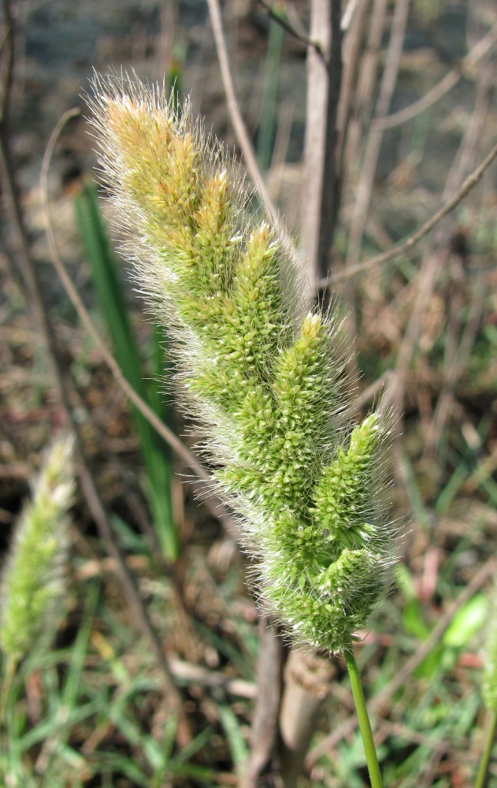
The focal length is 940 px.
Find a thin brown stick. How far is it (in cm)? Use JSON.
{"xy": [109, 358], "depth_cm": 17.3}
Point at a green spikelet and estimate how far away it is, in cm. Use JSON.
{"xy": [250, 369], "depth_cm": 12.4}
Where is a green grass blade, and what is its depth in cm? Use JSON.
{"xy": [131, 366], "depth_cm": 21.8}
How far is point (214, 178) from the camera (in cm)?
12.1
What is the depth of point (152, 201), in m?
0.120
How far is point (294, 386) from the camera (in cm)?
12.2
